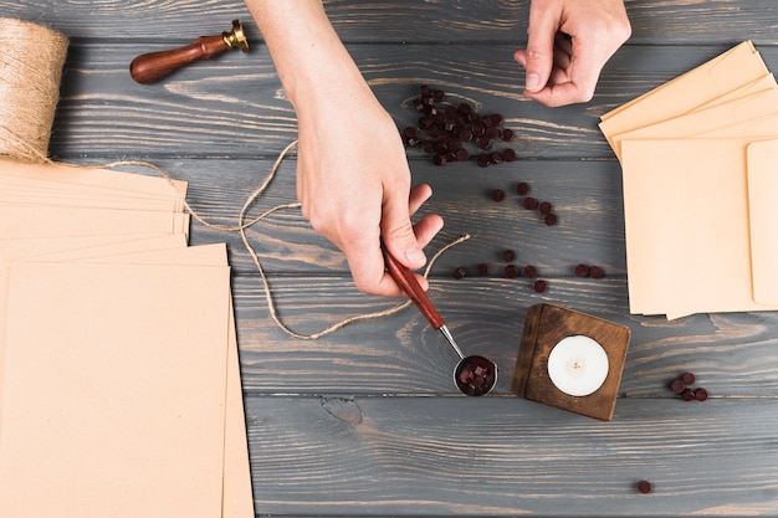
how far is the square wooden block at (542, 347) from the beige envelope at (687, 92) in real life
Give it in cm.
20.7
Along the viewing direction, how far away is the spoon with wooden handle at (467, 365)? Give it in cm.
71.4
So how far away from us is the wooden handle of seal stamp at (187, 55) in this picture? Give it in cm.
75.3
How far does the camera sit from the square wooden block? Give it in cm.
71.1
Please identify which of the beige envelope at (687, 92) and pixel (343, 143) is nearest the camera.
pixel (343, 143)
Distance between the white tealight candle at (578, 365) and the wooden handle of seal stamp at (187, 55) please
Give it in cm.
33.2
What's the range from the camera to the white tealight candle? Give it in cm.
69.9
